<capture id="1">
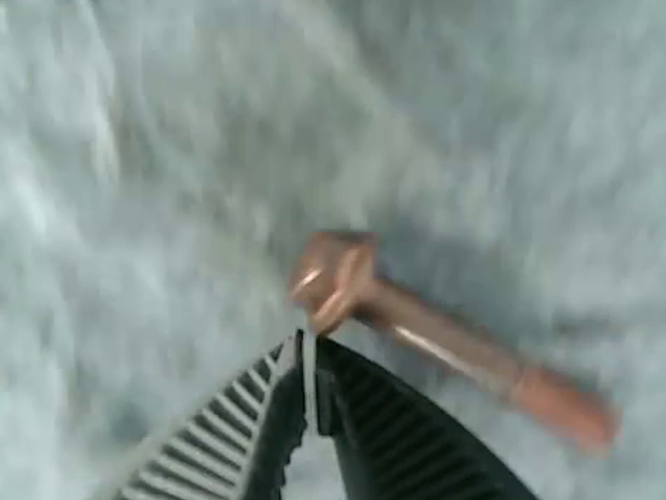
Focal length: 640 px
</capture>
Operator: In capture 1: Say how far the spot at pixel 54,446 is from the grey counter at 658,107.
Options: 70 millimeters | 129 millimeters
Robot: 129 millimeters
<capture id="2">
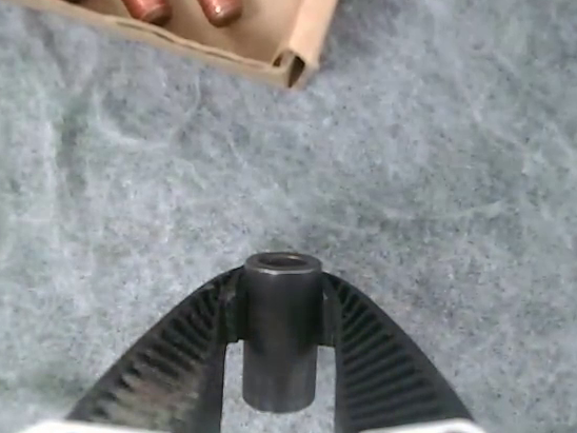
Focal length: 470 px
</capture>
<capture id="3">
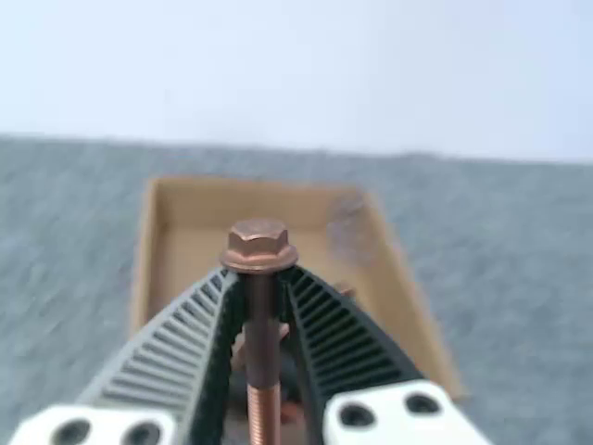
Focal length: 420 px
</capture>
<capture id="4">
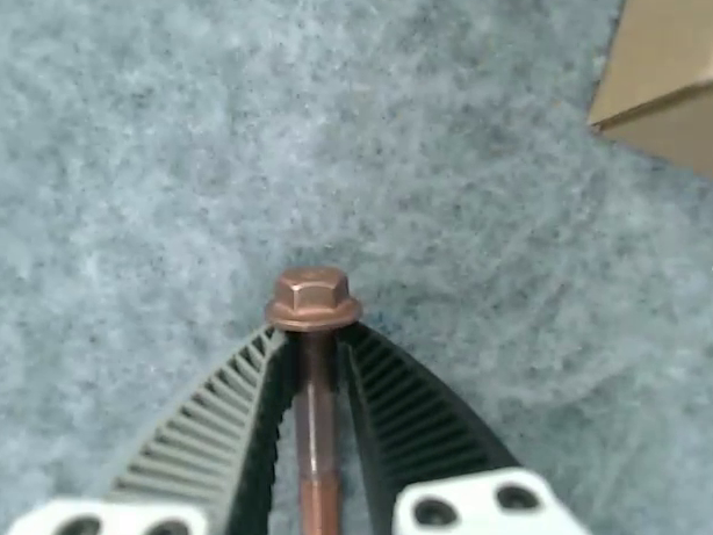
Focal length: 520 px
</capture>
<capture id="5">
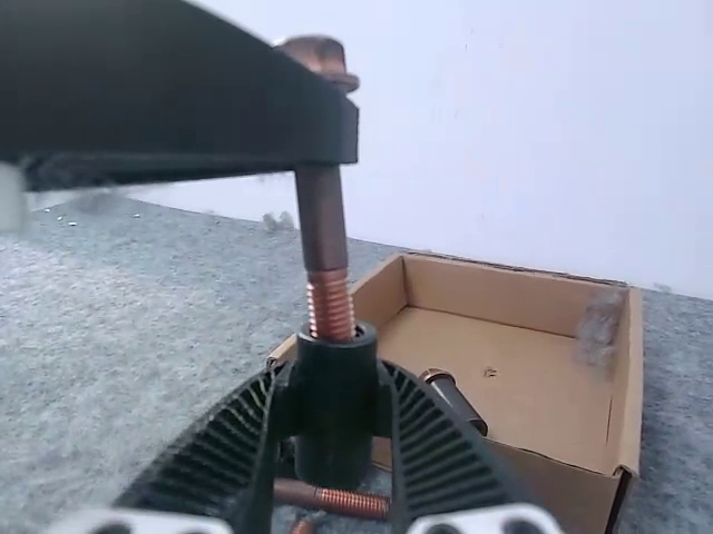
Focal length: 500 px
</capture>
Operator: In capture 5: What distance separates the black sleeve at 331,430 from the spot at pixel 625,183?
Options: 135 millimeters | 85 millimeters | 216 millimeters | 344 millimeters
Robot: 344 millimeters
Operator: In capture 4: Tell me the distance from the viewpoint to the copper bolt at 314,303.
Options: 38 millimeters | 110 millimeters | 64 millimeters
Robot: 110 millimeters
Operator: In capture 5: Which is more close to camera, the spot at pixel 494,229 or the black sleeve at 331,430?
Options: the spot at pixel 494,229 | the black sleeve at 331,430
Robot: the black sleeve at 331,430
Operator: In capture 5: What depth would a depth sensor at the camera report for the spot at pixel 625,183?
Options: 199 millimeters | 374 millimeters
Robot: 374 millimeters
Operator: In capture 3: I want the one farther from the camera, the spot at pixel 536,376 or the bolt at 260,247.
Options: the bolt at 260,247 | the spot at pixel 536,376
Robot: the spot at pixel 536,376
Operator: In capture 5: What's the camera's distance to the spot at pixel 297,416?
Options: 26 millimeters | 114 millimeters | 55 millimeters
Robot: 114 millimeters
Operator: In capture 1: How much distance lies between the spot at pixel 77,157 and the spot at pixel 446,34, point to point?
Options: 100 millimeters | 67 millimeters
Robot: 67 millimeters
